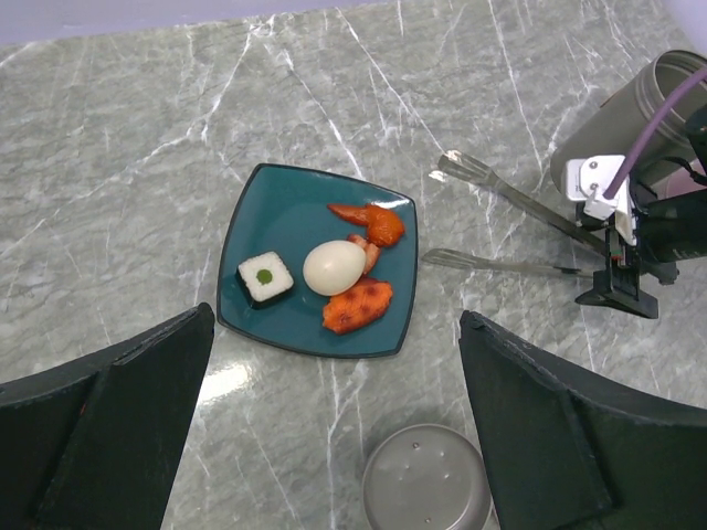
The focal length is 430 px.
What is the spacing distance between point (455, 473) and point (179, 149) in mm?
414

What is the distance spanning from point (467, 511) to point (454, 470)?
0.035 meters

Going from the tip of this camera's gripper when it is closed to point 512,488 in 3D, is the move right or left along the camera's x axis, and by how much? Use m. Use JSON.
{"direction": "right", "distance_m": 0.043}

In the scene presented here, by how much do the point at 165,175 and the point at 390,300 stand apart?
0.852 feet

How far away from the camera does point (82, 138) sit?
431mm

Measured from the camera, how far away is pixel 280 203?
0.432m

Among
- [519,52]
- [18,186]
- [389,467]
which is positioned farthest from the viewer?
[519,52]

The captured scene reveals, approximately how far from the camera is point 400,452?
380 millimetres

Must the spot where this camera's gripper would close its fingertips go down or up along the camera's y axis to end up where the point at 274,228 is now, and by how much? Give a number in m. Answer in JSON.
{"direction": "up", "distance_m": 0.057}

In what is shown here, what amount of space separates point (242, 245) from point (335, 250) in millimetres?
90

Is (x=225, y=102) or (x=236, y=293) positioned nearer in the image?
(x=236, y=293)

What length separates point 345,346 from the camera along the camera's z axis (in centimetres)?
39.5

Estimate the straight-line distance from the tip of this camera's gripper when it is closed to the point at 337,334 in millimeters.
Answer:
252

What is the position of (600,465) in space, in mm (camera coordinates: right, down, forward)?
(37, 30, 64)

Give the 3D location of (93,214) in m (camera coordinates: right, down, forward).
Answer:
(-0.246, -0.051, 0.408)

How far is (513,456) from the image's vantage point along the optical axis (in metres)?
0.100

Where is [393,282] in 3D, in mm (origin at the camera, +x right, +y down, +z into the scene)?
(41, 14, 429)

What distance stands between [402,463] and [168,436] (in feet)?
1.009

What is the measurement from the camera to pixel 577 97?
0.597 metres

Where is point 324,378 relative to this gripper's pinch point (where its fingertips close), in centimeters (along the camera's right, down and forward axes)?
(-2.0, 8.5, 25.2)

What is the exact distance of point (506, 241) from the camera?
1.616ft

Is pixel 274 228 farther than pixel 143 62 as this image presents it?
No

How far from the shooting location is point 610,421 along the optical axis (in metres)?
0.062

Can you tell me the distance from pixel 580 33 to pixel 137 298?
27.85 inches

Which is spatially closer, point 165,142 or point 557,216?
point 165,142

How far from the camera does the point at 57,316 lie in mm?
373

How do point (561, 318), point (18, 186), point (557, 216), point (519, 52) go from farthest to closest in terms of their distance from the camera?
point (519, 52) > point (557, 216) > point (561, 318) > point (18, 186)
